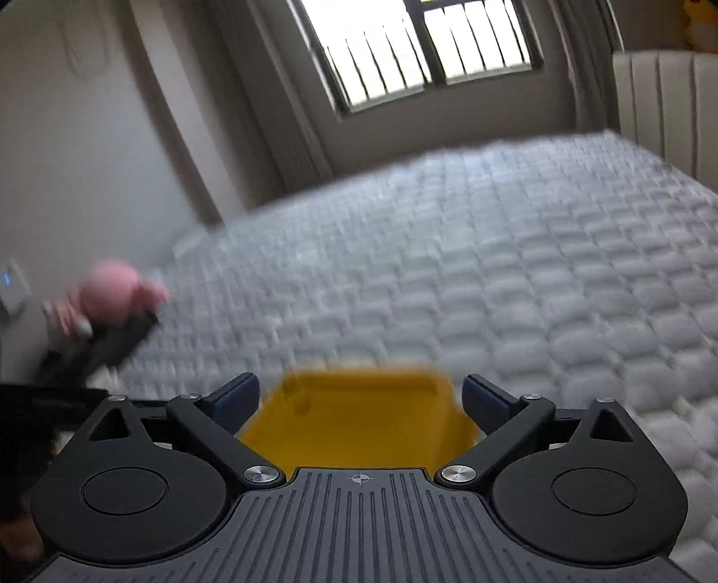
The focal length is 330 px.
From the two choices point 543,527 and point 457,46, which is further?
point 457,46

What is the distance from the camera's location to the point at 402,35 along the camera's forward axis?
1.53 meters

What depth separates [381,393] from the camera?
278 mm

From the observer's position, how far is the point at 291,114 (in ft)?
6.06

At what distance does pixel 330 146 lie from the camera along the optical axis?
6.569 feet

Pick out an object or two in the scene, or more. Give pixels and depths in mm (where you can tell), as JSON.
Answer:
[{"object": "blurred pink soft toy", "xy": [116, 296], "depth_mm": 839}, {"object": "mattress", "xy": [494, 269], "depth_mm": 493}, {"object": "barred window", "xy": [426, 54]}]

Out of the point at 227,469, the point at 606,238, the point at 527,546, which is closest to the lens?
the point at 527,546

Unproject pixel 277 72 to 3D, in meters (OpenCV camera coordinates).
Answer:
(-0.507, -1.387, 1.690)

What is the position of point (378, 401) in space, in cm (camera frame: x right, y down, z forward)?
(1.6, 8.8, 27.3)

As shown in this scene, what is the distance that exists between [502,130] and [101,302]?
2.07 metres

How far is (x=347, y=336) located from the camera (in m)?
0.49

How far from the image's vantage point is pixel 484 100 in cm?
158.3

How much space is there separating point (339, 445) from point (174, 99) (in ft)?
6.10

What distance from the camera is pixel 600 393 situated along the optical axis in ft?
0.84

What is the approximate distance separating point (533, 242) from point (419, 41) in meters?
1.74

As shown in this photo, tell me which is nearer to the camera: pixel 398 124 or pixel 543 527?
pixel 543 527

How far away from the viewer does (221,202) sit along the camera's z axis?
5.407 ft

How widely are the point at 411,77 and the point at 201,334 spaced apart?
1861mm
